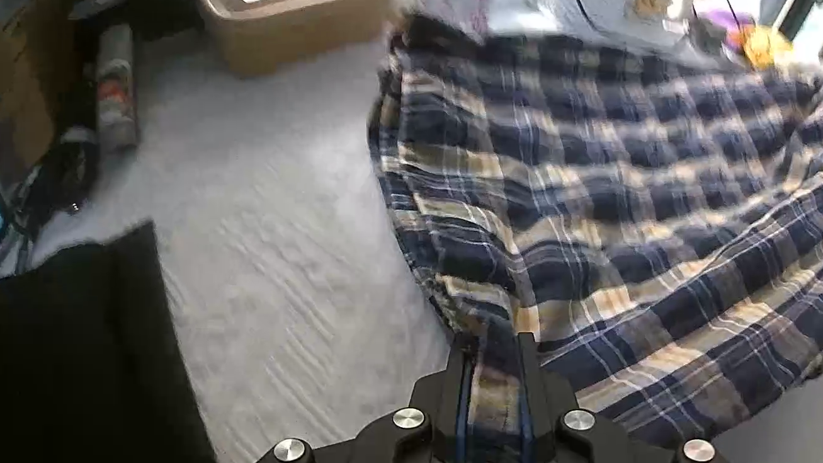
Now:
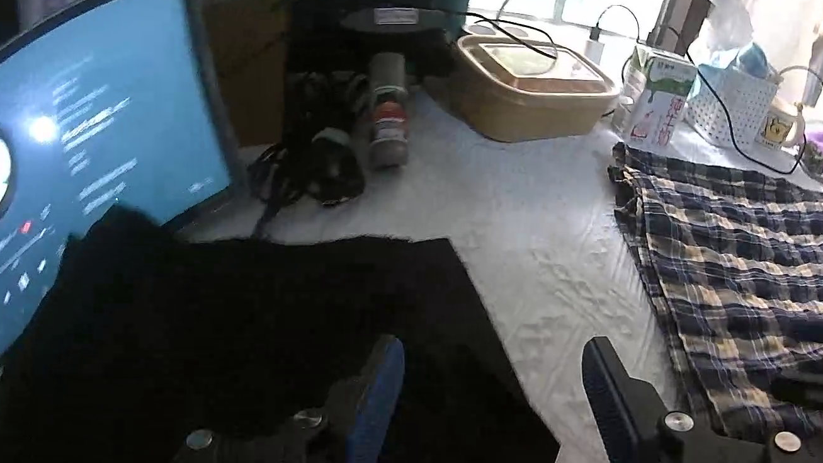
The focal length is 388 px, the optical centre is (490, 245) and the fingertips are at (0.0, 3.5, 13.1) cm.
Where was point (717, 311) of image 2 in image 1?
[512, 261]
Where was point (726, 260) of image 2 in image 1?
[541, 178]
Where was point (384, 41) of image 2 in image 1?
[107, 17]
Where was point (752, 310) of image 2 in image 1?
[574, 251]
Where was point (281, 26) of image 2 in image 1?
[21, 46]
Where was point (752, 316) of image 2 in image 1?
[572, 261]
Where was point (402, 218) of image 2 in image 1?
[123, 206]
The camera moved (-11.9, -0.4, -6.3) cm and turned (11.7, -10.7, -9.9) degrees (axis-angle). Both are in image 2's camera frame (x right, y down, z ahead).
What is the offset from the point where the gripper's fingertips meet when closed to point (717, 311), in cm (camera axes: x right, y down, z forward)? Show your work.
In image 1: (512, 261)
Lens distortion: too large to triangulate
Estimated depth ≈ 22.9 cm
Right of the camera ≈ 15.5 cm
Down from the camera ≈ 4.5 cm
From the fingertips = (right, down, depth) - fingertips = (15.5, 4.5, 22.9) - (0.0, 3.5, 13.1) = (15.5, 1.0, 9.8) cm
Would the fingertips close on that exact spot? no
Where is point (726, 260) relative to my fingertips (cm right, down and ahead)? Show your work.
In image 1: (541, 178)
Lens distortion: too large to triangulate
Estimated depth ≈ 26.8 cm
Right of the camera ≈ 18.9 cm
Down from the camera ≈ 1.2 cm
From the fingertips = (right, down, depth) - fingertips = (18.9, 1.2, 26.8) - (0.0, 3.5, 13.1) = (18.9, -2.3, 13.7) cm
Would the fingertips close on that exact spot? no
